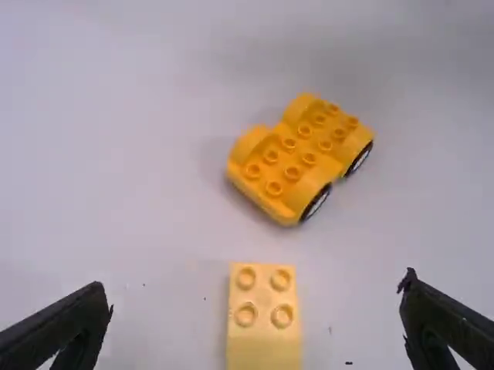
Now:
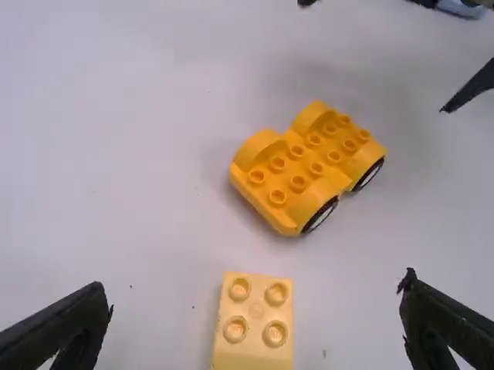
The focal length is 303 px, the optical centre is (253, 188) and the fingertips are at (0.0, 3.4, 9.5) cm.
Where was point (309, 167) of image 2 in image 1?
[302, 157]
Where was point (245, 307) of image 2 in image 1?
[252, 294]
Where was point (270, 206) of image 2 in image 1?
[268, 197]
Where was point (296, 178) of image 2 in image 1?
[290, 169]
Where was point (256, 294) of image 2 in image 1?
[262, 282]
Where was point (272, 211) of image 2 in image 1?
[270, 202]
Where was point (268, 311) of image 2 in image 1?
[274, 296]
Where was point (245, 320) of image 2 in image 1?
[254, 306]
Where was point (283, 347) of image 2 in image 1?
[291, 327]
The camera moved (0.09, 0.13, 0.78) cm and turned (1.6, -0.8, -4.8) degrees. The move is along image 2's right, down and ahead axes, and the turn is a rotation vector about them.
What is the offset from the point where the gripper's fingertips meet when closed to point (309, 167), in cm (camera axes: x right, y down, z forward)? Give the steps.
In image 1: (302, 157)
Lens distortion: small
With the camera's turn undone = (302, 157) rotated by (-1.6, 0.8, 4.8) degrees = (308, 170)
Parallax in y = 170 - 167 = 3 px, too small to triangulate
Depth: about 17.1 cm
Right of the camera = (x - centre x) * depth / focal length = (309 - 253) * 17.1 / 303 = 3.2 cm
Down from the camera = (y - centre y) * depth / focal length = (167 - 188) * 17.1 / 303 = -1.2 cm
From the fingertips = (right, down, depth) - fingertips = (3.2, -1.2, 17.1) - (0.0, 3.4, 9.5) = (3.2, -4.6, 7.6) cm
Between the fingers? no
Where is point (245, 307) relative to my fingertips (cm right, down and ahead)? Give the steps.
In image 1: (252, 294)
Lens distortion: small
With the camera's turn undone = (252, 294) rotated by (-1.6, 0.8, 4.8) degrees = (247, 303)
Parallax in y = 303 - 307 = -4 px, too small to triangulate
Depth: about 12.6 cm
Right of the camera = (x - centre x) * depth / focal length = (245 - 253) * 12.6 / 303 = -0.3 cm
Down from the camera = (y - centre y) * depth / focal length = (307 - 188) * 12.6 / 303 = 4.9 cm
From the fingertips = (right, down, depth) - fingertips = (-0.3, 4.9, 12.6) - (0.0, 3.4, 9.5) = (-0.3, 1.5, 3.1) cm
Between the fingers? no
